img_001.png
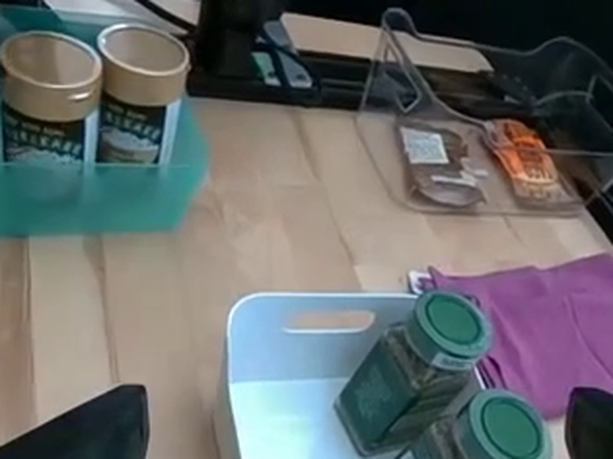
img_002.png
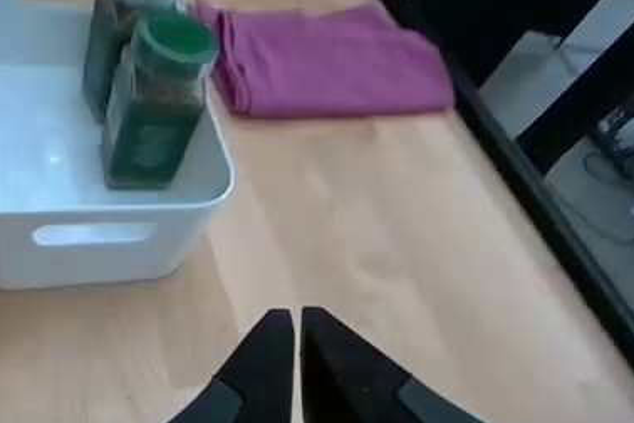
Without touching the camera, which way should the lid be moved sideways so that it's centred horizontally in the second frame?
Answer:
right
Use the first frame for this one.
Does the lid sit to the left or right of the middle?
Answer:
right
